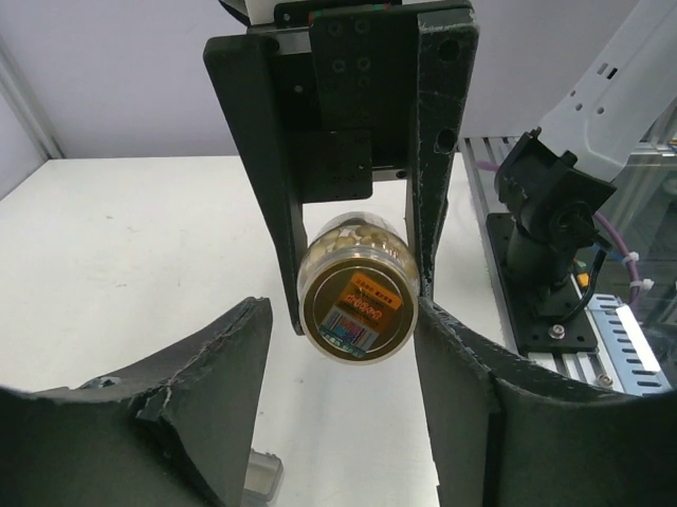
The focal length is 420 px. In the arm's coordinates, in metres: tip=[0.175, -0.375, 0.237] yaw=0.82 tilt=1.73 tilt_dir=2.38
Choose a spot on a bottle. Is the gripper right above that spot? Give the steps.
Bottle: pixel (358, 280)
Where the gripper would land: (339, 307)
Error right in the picture ≈ 0.008 m
Error up in the picture ≈ -0.004 m
Picture right, in the arm's axes = (cos(yaw), sin(yaw)) = (cos(0.82), sin(0.82)) = (0.682, 0.731)
Picture up, in the arm's axes = (-sin(yaw), cos(yaw)) = (-0.731, 0.682)
Move = error right · picture right + error up · picture up = 0.008 · (0.682, 0.731) + (-0.004) · (-0.731, 0.682) = (0.008, 0.003) m
New position = tip + move = (0.175, -0.375) + (0.008, 0.003) = (0.183, -0.372) m
Distance to move = √(0.008² + 0.003²) = 0.009 m
Lined up (within 0.02 m)? 0.009 < 0.02, so yes
